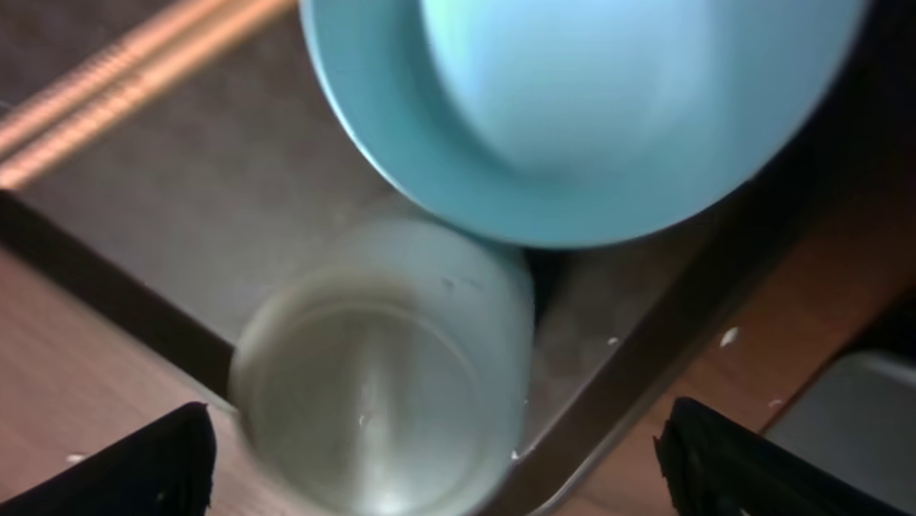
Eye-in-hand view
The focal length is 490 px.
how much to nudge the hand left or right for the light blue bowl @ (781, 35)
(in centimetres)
Right by 8.4 centimetres

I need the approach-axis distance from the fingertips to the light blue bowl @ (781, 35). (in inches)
Roughly 2.3 inches

